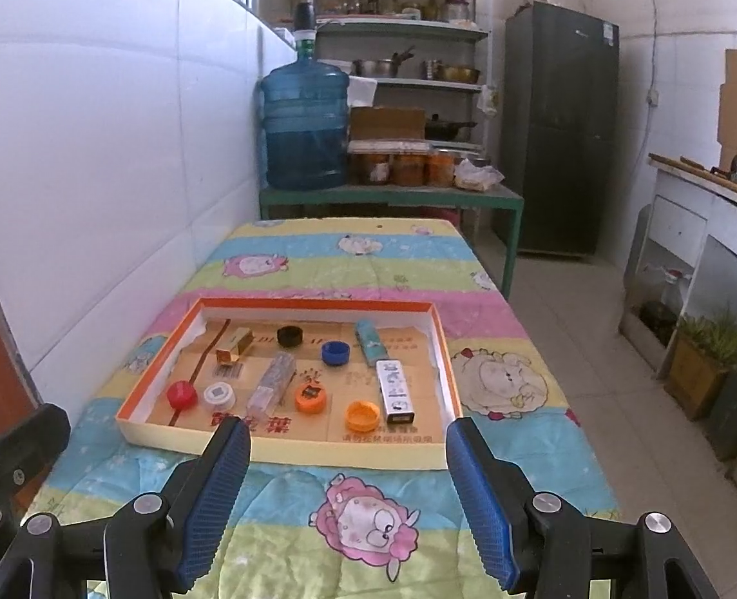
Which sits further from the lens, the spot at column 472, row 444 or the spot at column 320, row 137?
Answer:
It's the spot at column 320, row 137.
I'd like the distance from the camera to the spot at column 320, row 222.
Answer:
Maybe 0.882 metres.
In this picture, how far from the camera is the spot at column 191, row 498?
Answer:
I'd estimate 0.074 metres.
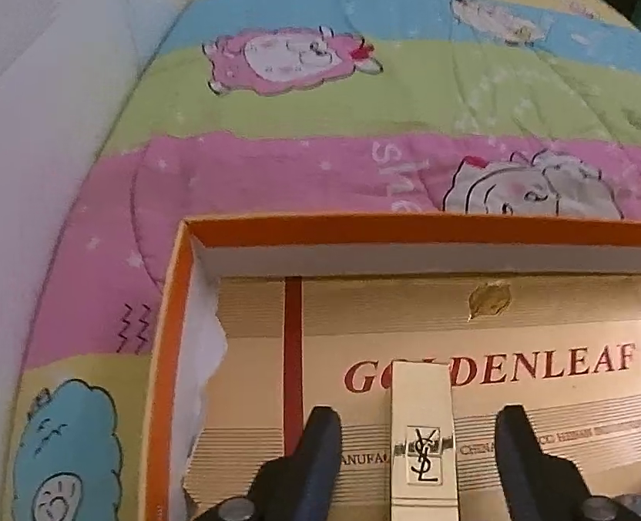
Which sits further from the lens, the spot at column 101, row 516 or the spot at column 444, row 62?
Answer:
It's the spot at column 444, row 62.
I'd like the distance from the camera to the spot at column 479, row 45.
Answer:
Maybe 0.324 metres.
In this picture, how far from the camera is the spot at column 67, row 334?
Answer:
I'd estimate 0.169 metres.
